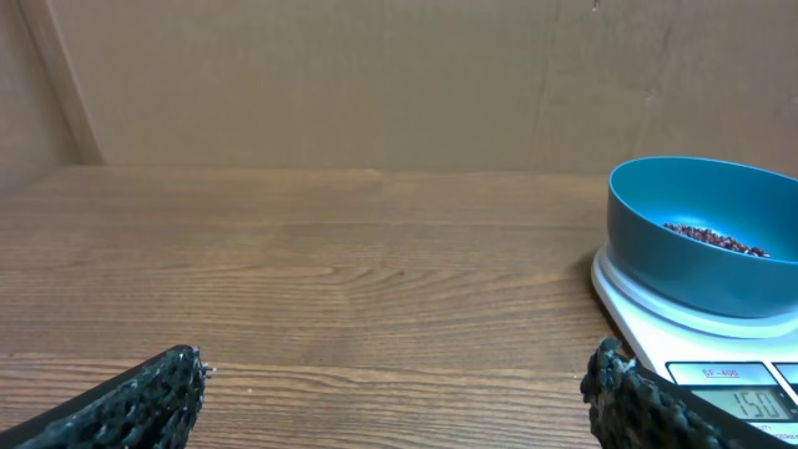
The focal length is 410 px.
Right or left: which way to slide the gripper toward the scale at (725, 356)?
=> Should be right.
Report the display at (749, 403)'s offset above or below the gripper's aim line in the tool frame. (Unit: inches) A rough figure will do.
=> Shift 5 inches down.
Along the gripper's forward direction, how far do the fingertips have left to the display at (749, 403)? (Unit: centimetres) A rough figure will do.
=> About 11 centimetres along the axis.
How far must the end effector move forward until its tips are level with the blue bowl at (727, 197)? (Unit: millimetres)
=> Still 272 millimetres.
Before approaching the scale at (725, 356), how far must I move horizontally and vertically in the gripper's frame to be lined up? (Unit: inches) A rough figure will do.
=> Shift 9 inches right and 5 inches down.
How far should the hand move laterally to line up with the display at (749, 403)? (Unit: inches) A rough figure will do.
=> 9 inches right or so.
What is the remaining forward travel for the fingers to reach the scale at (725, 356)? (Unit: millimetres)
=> Something like 140 millimetres.
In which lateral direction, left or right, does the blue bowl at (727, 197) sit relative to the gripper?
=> I'd say right.
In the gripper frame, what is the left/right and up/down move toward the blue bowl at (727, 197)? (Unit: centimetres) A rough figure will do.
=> You'd move 30 centimetres right and 7 centimetres down.
